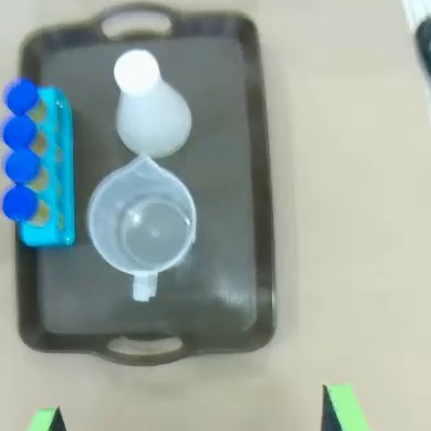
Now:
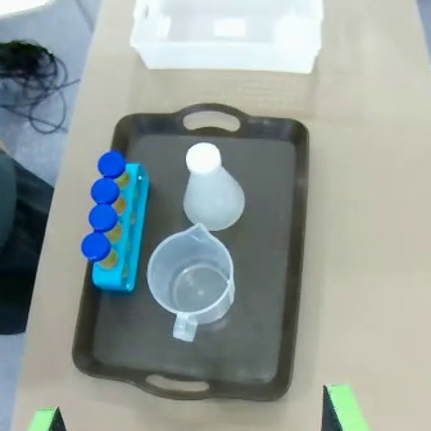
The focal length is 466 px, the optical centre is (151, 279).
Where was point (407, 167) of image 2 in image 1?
[376, 58]
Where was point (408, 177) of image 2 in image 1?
[379, 70]
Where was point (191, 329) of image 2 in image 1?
[152, 282]
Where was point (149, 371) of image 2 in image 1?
[110, 334]
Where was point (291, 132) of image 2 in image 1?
[235, 27]
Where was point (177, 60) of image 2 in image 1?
out of view
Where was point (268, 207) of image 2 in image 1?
[220, 119]
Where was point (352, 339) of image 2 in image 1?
[337, 264]
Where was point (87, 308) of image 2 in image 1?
[25, 273]
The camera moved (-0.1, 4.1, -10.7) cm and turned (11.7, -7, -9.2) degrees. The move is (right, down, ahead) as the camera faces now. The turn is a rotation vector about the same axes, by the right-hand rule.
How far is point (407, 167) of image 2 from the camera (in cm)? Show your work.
Match in image 1: (376, 58)
Lens distortion: too large to triangulate
Depth ≈ 59.6 cm
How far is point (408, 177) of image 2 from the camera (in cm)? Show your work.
Match in image 1: (379, 70)
Lens distortion: too large to triangulate
Depth ≈ 59.3 cm
